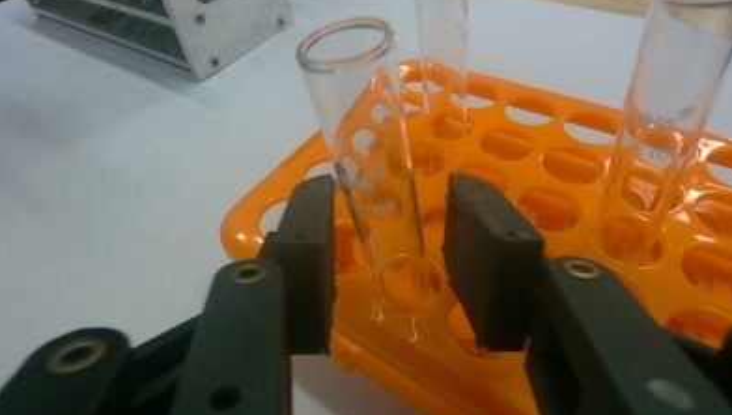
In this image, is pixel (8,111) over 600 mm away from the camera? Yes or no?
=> No
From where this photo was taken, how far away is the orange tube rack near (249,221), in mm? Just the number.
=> 129
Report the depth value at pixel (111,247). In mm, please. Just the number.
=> 189
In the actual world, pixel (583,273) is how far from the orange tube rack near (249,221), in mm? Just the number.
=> 96
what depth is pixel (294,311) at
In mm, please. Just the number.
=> 75
